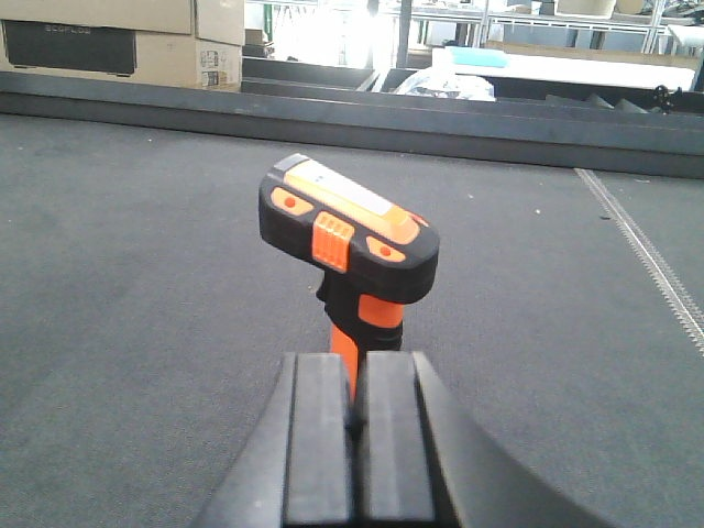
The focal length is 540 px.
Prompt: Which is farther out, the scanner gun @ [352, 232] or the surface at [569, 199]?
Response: the surface at [569, 199]

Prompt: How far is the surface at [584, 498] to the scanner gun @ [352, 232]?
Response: ~23.1 centimetres

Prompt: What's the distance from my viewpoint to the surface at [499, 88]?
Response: ~188.6 centimetres

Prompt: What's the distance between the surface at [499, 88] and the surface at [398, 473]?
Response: ~196.8 centimetres

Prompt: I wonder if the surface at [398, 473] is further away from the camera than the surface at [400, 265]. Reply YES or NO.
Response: NO

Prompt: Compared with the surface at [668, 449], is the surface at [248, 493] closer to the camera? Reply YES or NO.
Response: YES

